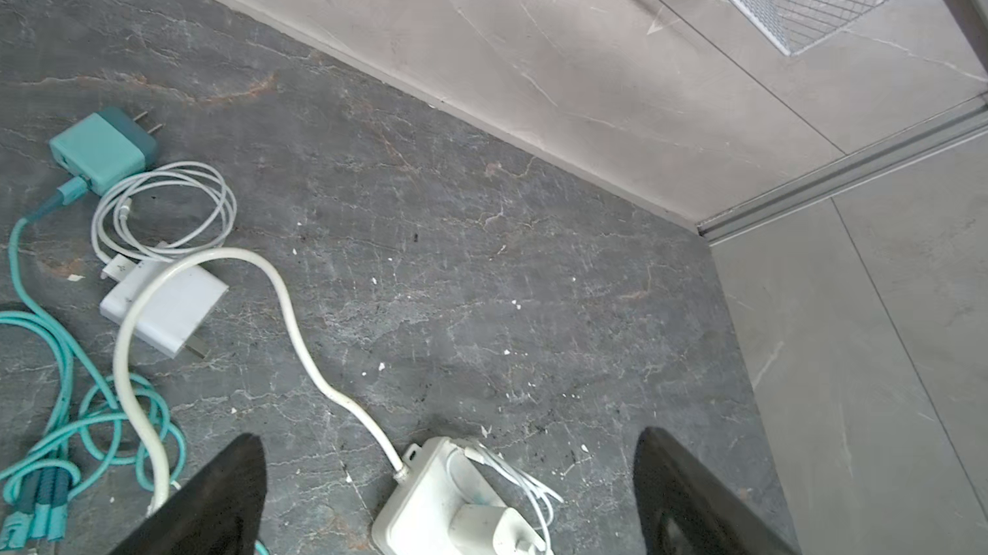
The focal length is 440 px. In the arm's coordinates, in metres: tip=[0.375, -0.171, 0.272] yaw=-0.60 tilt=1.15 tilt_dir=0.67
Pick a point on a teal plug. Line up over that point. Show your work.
Teal plug: at (102, 156)
Where the gripper would land: (230, 506)
Gap right in the picture ≈ -0.133 m
Gap up in the picture ≈ 0.184 m
Picture right, in the arm's axes = (cos(yaw), sin(yaw)) = (cos(-0.60), sin(-0.60)) = (0.825, -0.565)
Picture up, in the arm's axes = (-sin(yaw), cos(yaw)) = (0.565, 0.825)
Move = gap right × picture right + gap up × picture up = -0.133 × (0.825, -0.565) + 0.184 × (0.565, 0.825) = (-0.006, 0.227) m
Target = tip + move = (0.375, -0.171) + (-0.006, 0.227) = (0.369, 0.056) m
Length of the move = √((-0.006)² + 0.227²) = 0.227 m
Lined up to begin with (within 0.02 m)? 0.227 ≥ 0.02, so no
